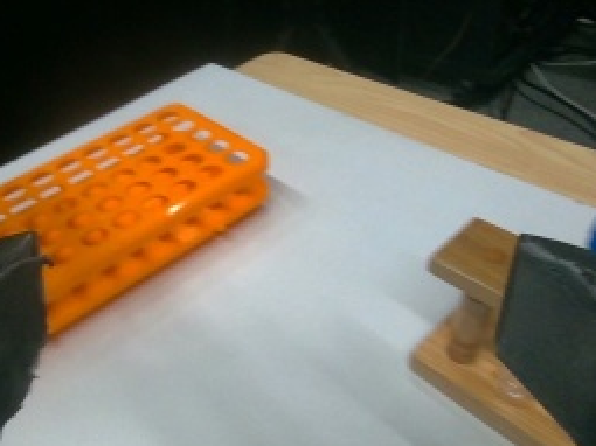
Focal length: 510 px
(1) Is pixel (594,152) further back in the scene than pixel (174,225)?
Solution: Yes.
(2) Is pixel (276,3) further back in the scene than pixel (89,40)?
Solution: Yes.
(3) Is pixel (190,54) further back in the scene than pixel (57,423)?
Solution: Yes.
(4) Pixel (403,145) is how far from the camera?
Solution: Approximately 17.2 inches.
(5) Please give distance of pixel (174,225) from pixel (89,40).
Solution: Approximately 38.1 inches.
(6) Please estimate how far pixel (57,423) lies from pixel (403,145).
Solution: Approximately 13.0 inches.
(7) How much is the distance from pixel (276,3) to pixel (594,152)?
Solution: Approximately 50.1 inches.
